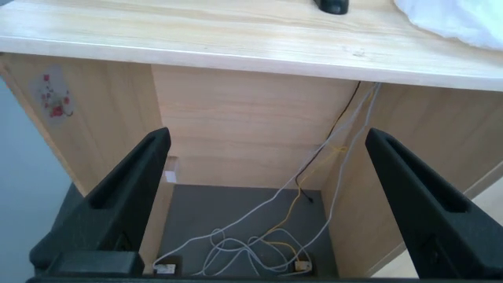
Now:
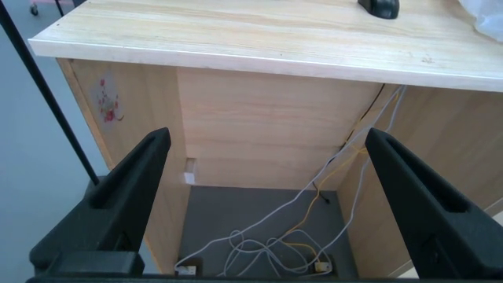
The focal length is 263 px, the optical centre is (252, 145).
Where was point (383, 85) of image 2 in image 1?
[358, 83]
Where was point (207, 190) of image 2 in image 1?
[190, 189]
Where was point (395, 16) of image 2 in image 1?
[345, 12]
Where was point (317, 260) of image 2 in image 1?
[297, 259]
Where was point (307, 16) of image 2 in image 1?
[251, 12]
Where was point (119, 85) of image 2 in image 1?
[70, 80]
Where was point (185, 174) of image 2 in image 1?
[166, 173]
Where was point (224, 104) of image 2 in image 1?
[201, 103]
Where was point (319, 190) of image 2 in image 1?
[301, 189]
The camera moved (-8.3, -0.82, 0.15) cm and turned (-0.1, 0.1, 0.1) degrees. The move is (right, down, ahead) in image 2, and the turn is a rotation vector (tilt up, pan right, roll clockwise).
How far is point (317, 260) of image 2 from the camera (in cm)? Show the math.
Match in image 1: (297, 259)
Lens distortion: small
Without the rotation = (297, 259) rotated by (0.1, -0.1, -0.1) degrees = (297, 258)
Shift in x = 297 − 317 = -20 px
Pixels from centre = 297 − 252 = 45 px
Depth = (focal length × move right − pixels from centre × move ahead) / shift = (263 × (-8.3) − 45 × 0.15) / (-20) = (-2182.9 − 6.75) / (-20) = -2189.65 / (-20) = 109.5 cm
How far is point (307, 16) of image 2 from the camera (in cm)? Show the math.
Match in image 1: (251, 12)
Lens distortion: small
Without the rotation = (251, 12) rotated by (0.1, -0.1, -0.1) degrees = (250, 11)
Shift in x = 250 − 307 = -57 px
Pixels from centre = 250 − 252 = -2 px
Depth = (focal length × move right − pixels from centre × move ahead) / shift = (263 × (-8.3) − (-2) × 0.15) / (-57) = (-2182.9 − (-0.3)) / (-57) = -2182.6 / (-57) = 38.3 cm
